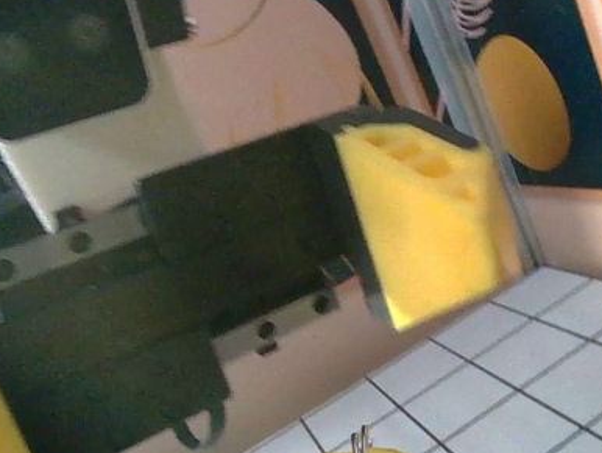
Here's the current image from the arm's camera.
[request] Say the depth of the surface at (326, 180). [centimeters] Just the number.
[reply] 18
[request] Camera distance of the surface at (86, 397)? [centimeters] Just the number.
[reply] 17
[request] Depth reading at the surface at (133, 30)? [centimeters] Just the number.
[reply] 16
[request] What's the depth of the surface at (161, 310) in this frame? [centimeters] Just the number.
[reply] 17
